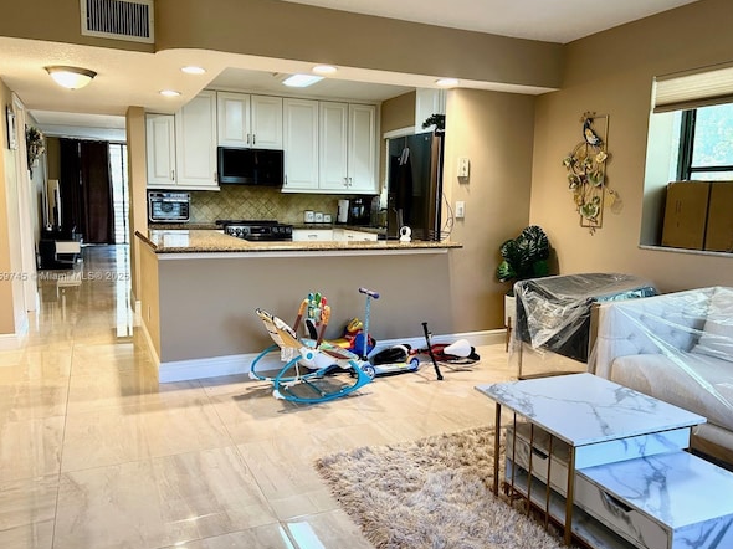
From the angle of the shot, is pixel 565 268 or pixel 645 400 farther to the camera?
pixel 565 268

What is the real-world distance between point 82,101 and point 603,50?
4.46 metres

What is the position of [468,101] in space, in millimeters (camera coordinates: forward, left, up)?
(4383, -803, 1358)

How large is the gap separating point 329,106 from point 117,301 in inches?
132

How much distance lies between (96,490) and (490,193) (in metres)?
3.47

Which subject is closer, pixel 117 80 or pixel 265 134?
pixel 117 80

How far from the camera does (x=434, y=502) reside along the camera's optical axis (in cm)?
222

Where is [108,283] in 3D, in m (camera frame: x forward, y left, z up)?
(7.63, 3.52, -0.13)

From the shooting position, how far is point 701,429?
7.96ft

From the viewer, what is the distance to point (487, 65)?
4083 millimetres

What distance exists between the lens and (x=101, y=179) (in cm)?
1154

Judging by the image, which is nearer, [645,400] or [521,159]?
[645,400]

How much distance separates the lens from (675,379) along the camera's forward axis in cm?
256

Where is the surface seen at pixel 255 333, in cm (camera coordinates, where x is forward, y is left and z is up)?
(389, 78, -41)

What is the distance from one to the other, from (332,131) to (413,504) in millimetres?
5140

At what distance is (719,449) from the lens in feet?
7.94

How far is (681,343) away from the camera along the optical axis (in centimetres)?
296

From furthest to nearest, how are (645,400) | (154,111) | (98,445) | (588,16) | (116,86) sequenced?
(154,111)
(116,86)
(588,16)
(98,445)
(645,400)

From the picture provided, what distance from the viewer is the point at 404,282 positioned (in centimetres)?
437

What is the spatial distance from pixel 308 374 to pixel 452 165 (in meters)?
2.02

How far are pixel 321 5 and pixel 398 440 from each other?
260cm

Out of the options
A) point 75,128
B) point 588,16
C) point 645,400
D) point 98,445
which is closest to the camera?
point 645,400

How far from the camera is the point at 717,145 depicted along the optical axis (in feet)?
11.4
